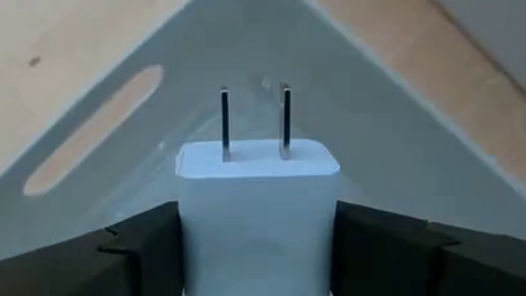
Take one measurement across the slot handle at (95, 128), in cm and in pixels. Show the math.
Actual span ≈ 8.6 cm
Opposite edges: (26, 195), (160, 66)
Span in pixels = sqrt((160 - 26)^2 + (195 - 66)^2) = 186 px
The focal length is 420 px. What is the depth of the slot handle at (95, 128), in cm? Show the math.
Distance from the camera = focal length * actual span / span in pixels = 420 * 8.6 / 186 = 19.4 cm
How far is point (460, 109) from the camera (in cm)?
19.9
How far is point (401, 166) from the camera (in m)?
0.194
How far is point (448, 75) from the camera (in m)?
0.202
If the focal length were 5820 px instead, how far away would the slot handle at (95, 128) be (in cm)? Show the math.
Distance from the camera = focal length * actual span / span in pixels = 5820 * 8.6 / 186 = 269.1 cm
